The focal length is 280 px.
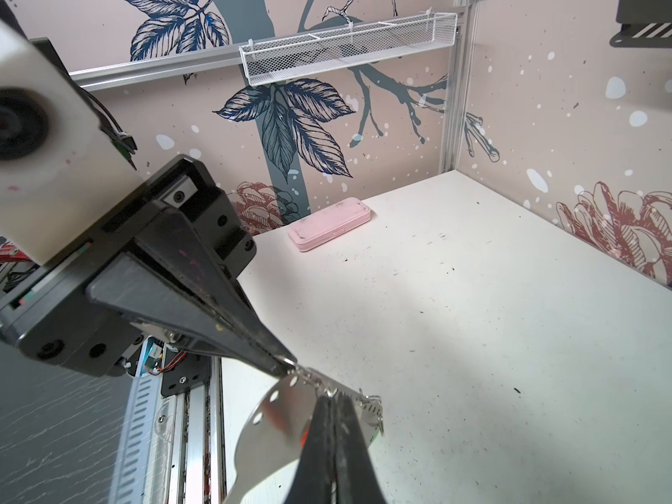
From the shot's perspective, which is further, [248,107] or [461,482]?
[248,107]

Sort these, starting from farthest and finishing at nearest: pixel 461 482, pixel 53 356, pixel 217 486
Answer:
1. pixel 217 486
2. pixel 461 482
3. pixel 53 356

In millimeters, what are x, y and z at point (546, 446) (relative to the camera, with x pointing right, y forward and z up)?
(241, 328, -208)

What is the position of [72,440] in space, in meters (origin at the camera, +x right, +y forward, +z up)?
(-0.372, 0.400, -0.248)

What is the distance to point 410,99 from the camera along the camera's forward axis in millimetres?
758

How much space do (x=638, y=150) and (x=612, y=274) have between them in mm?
200

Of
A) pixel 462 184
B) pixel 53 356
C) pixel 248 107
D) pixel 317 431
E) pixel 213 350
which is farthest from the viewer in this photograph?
pixel 462 184

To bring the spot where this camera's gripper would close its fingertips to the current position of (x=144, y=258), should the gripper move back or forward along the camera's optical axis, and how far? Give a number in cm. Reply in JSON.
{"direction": "forward", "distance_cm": 2.4}

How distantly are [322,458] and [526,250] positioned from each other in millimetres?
624

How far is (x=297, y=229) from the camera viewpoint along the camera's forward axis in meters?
0.67

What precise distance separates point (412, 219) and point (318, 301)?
310 millimetres

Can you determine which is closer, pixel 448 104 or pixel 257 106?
pixel 257 106

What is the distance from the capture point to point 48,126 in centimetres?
7.5

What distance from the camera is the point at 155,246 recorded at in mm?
116

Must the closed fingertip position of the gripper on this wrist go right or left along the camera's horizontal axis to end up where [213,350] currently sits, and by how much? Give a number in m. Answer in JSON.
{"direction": "left", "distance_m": 0.060}

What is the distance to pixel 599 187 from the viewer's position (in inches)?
21.37

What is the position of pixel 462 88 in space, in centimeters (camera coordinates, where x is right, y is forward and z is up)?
(34.1, 76.1, 41.5)

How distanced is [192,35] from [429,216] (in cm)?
61.0

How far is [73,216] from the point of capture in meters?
0.12

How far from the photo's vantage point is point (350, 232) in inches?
26.79

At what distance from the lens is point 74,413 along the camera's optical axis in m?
0.43

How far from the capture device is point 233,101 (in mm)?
621

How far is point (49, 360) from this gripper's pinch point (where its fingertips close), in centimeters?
10.9

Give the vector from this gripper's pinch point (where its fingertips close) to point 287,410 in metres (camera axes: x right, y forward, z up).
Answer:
(-0.018, 0.022, -0.012)

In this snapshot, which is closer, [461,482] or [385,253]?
[461,482]

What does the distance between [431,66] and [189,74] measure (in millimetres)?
582

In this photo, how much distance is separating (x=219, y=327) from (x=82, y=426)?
1.613 feet
